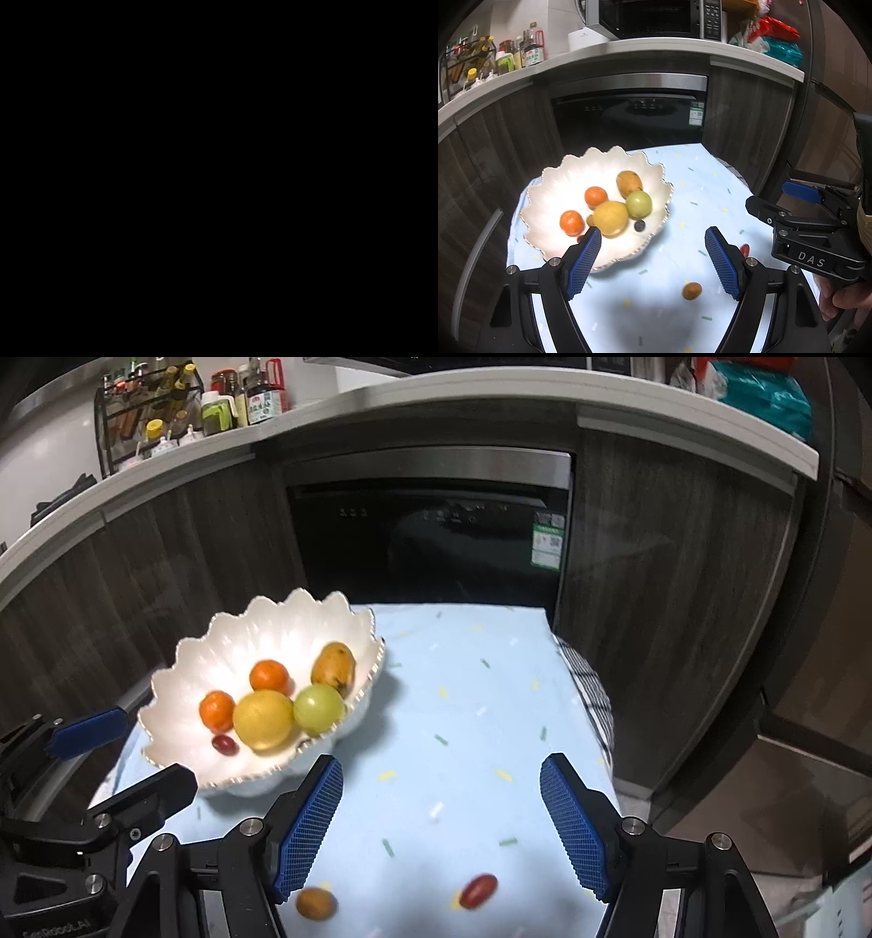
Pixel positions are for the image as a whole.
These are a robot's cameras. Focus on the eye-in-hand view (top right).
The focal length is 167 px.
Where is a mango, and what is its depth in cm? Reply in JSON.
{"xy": [629, 184], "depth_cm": 32.0}
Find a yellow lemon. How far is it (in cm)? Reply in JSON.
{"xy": [611, 217], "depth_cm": 24.8}
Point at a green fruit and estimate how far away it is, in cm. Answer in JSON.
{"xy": [638, 204], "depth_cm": 28.1}
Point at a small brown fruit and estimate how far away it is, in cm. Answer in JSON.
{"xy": [691, 291], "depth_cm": 18.8}
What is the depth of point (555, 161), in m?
0.682
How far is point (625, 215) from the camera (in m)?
0.265
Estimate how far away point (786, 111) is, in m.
0.402
